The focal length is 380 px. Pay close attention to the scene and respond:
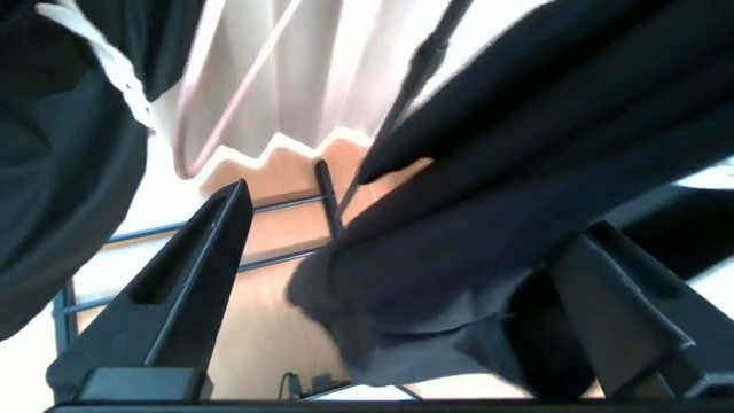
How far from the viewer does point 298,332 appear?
107.7cm

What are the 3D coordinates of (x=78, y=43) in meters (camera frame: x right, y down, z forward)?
(-0.203, -0.116, 0.267)

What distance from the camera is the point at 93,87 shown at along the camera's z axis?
349 millimetres

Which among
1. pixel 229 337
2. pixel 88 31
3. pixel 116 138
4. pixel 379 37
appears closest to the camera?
pixel 88 31

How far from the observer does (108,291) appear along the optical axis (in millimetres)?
1006

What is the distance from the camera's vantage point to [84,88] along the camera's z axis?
0.342 m

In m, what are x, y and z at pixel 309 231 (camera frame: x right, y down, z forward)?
(-0.167, 0.078, 1.171)

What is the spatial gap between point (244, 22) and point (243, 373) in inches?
33.92

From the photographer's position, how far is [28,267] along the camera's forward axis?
0.310 m

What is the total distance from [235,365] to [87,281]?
0.455 metres

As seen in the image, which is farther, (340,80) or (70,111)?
(340,80)

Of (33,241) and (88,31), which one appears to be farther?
(33,241)

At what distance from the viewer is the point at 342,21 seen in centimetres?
67.8

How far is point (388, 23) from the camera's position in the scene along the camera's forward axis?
78.9 cm

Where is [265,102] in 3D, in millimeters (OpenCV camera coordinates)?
(-244, -260, 945)

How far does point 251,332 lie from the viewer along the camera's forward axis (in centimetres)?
104.9

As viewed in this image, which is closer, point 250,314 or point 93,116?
point 93,116

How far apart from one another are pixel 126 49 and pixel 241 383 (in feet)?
2.936

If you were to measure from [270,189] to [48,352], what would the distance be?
69.4 centimetres

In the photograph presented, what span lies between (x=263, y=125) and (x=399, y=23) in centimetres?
46.1

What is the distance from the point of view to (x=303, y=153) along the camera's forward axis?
124.1 cm

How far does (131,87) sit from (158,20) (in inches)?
5.45

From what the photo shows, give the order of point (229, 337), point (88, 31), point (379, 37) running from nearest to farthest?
1. point (88, 31)
2. point (379, 37)
3. point (229, 337)
